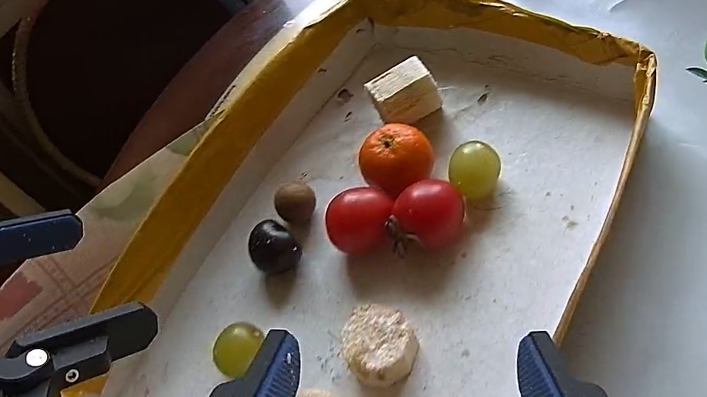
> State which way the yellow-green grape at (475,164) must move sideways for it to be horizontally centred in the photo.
left
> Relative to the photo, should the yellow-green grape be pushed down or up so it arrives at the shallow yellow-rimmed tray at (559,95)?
up
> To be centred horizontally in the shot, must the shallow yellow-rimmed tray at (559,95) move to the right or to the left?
left
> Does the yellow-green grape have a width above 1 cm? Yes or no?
Yes
